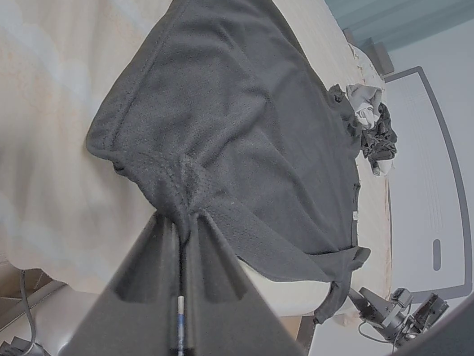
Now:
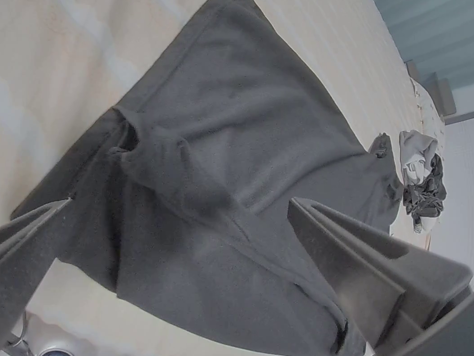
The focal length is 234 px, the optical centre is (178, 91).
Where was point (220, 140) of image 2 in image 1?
[213, 65]
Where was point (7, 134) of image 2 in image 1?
[19, 52]
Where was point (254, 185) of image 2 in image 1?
[247, 106]
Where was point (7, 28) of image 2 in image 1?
out of view
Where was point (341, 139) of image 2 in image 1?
[302, 79]
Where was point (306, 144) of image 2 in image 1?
[277, 79]
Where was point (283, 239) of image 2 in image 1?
[279, 155]
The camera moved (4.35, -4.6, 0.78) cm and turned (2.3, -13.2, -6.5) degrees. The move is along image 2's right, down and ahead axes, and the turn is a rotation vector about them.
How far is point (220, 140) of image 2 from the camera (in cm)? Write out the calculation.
Same point in image 1: (213, 65)
Lens distortion: small
Without the rotation = (213, 65) rotated by (-2.3, 13.2, 6.5) degrees = (273, 81)
Shift in y = 81 − 140 = -59 px
Pixels from centre = 81 − 91 = -10 px
Depth = (focal length × move down − pixels from centre × move ahead) / shift = (234 × (-4.6) − (-10) × 0.78) / (-59) = (-1076.4 − (-7.8)) / (-59) = -1068.6 / (-59) = 18.1 cm
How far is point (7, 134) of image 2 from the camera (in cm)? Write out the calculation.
Same point in image 1: (19, 52)
Lens distortion: too large to triangulate
Depth by eye ≈ 11.1 cm
